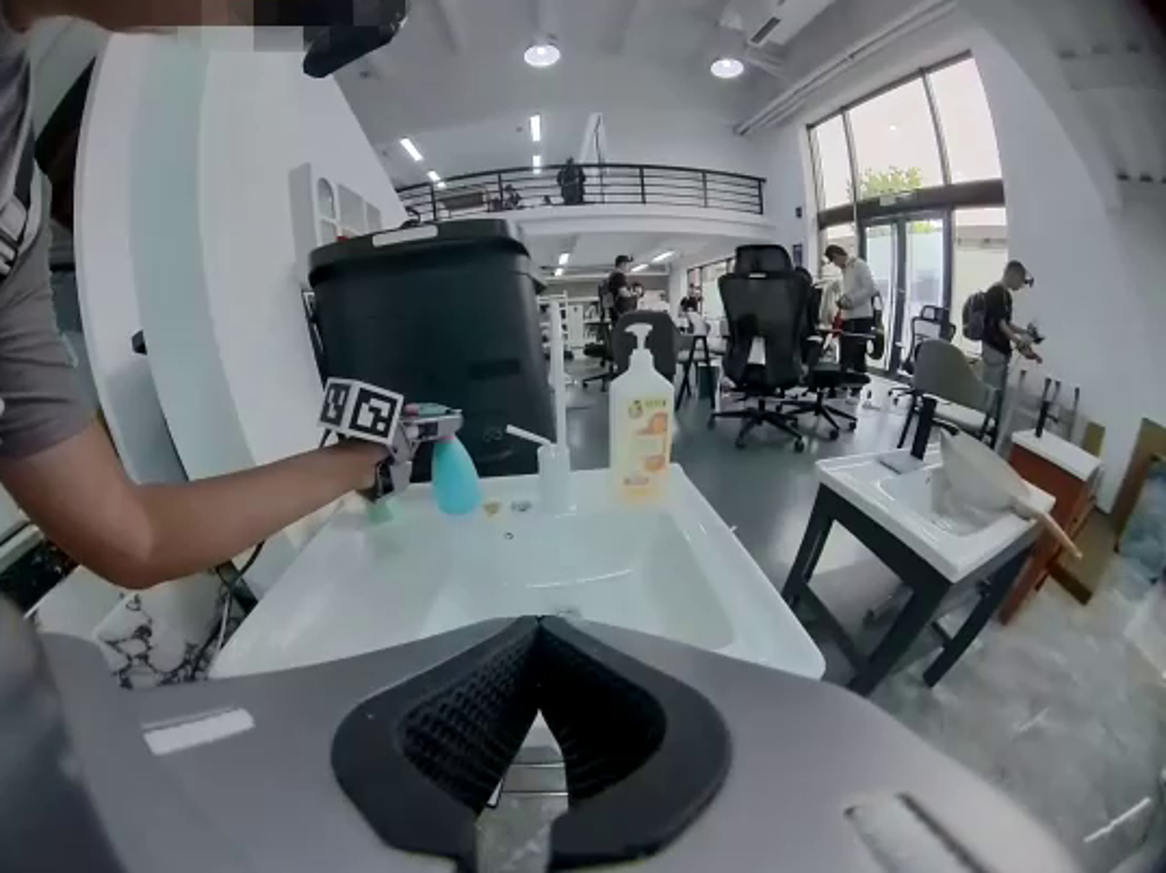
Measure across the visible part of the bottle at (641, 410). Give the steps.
Physical size ≈ 29.6 cm
Edge pixels: (641, 326), (641, 501)
Size in pixels = 501 − 326 = 175 px
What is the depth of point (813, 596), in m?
0.697
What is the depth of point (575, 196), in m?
5.210
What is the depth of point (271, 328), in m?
0.479
